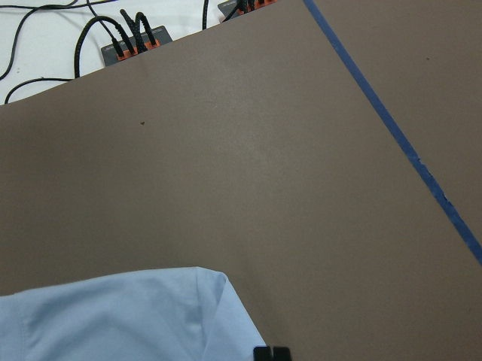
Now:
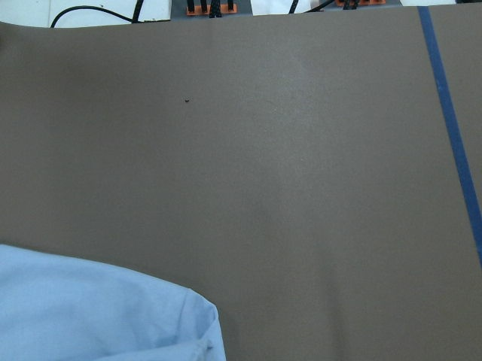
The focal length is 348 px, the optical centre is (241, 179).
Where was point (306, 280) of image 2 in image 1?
[286, 226]
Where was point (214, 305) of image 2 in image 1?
[221, 272]
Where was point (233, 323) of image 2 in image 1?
[242, 280]
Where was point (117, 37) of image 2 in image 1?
[68, 92]
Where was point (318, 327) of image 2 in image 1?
[308, 258]
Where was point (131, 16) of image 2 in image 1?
[72, 76]
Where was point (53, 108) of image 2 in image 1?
[34, 166]
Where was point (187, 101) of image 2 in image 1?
[142, 124]
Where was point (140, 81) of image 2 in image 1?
[99, 121]
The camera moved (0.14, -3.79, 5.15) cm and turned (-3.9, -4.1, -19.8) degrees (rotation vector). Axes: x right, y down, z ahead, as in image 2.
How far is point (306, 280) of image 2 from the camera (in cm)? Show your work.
Same point in image 1: (286, 226)
Lens distortion: small
Corrected for the turn = (286, 226) rotated by (3.9, 4.1, 19.8) degrees = (296, 220)
Parallax in y = 220 − 280 = -60 px
Pixels from centre = 220 − 179 = 41 px
Depth = (focal length × move down − pixels from centre × move ahead) ÷ parallax = (348 × (-3.79) − 41 × 5.15) ÷ (-60) = (-1318.92 − 211.15) ÷ (-60) = -1530.07 ÷ (-60) = 25.5 cm
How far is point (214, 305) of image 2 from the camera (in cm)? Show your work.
Same point in image 1: (221, 272)
Lens distortion: small
Corrected for the turn = (221, 272) rotated by (3.9, 4.1, 19.8) degrees = (220, 239)
Parallax in y = 239 − 305 = -66 px
Pixels from centre = 239 − 179 = 60 px
Depth = (focal length × move down − pixels from centre × move ahead) ÷ parallax = (348 × (-3.79) − 60 × 5.15) ÷ (-66) = (-1318.92 − 309) ÷ (-66) = -1627.92 ÷ (-66) = 24.7 cm
